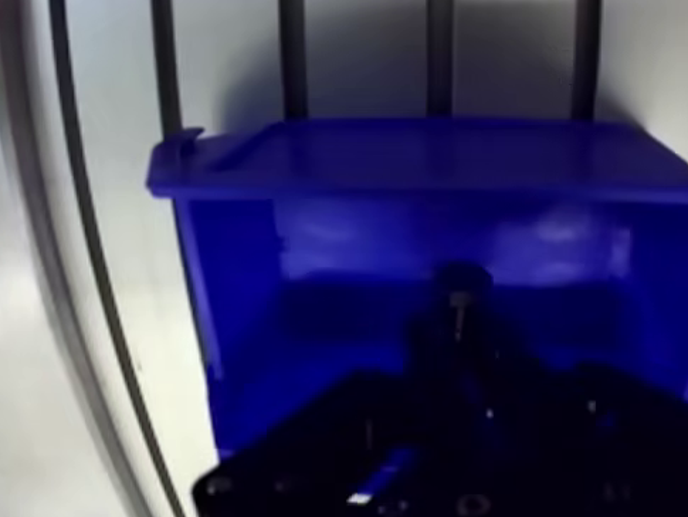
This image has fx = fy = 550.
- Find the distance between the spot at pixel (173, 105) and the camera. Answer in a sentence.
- In this image, the depth of the spot at pixel (173, 105) is roughly 19.8 centimetres.
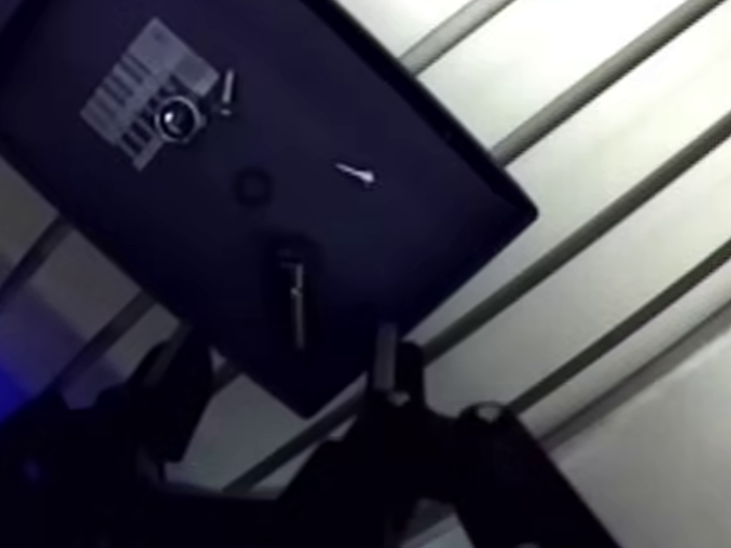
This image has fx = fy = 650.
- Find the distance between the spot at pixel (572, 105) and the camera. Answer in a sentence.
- In this image, the depth of the spot at pixel (572, 105) is roughly 24.3 centimetres.
